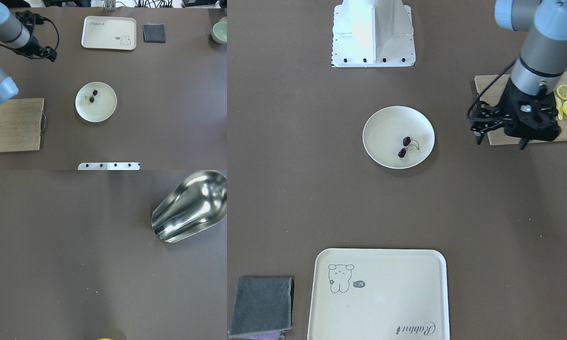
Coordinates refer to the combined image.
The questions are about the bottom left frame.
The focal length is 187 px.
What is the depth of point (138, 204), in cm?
36.2
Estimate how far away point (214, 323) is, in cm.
37.8
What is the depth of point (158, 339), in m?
0.38
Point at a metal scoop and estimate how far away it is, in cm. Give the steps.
Position in the image: (190, 206)
Opposite edges: (184, 180), (221, 219)
Size in pixels = √((221 − 184)² + (219 − 180)²) = 54 px
Physical size ≈ 9.6 cm
Depth = focal length × physical size / size in pixels = 187 × 9.6 / 54 = 33.2 cm
